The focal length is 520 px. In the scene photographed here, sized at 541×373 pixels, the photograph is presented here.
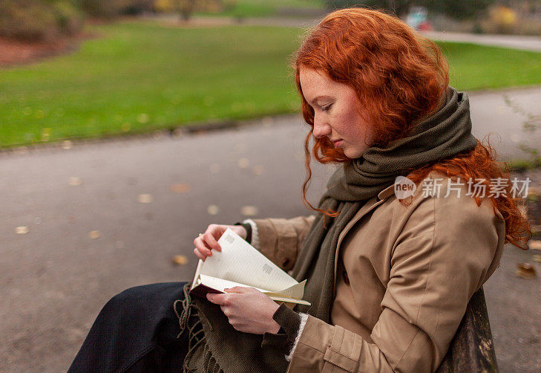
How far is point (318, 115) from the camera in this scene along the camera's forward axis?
5.72 ft

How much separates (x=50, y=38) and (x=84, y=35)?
25.4 feet

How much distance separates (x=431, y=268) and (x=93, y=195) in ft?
13.8

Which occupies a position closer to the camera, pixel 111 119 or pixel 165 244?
pixel 165 244

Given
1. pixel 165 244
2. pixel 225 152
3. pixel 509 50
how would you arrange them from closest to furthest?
pixel 165 244 < pixel 225 152 < pixel 509 50

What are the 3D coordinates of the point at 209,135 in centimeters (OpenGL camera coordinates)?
(-87, 73, -746)

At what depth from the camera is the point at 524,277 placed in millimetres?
3386

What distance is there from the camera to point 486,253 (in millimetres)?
1465

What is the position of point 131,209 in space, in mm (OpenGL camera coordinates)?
(-1265, -213, -4733)

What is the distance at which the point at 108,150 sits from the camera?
6504mm

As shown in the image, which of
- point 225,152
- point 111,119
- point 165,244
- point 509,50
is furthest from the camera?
point 509,50

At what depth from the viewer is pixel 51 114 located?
309 inches

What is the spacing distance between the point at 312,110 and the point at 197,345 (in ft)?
3.20

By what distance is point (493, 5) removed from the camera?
1617 cm

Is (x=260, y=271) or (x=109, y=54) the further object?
(x=109, y=54)

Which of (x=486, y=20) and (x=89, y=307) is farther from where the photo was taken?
(x=486, y=20)

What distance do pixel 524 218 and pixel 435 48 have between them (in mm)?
628

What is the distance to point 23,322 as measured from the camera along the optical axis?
302 centimetres

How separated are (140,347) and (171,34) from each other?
29066 mm

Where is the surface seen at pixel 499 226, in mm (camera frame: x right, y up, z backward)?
(675, -120, -1553)

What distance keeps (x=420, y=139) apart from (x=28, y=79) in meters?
8.80

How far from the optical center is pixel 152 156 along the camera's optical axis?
6.35 m

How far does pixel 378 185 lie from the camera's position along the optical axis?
67.9 inches
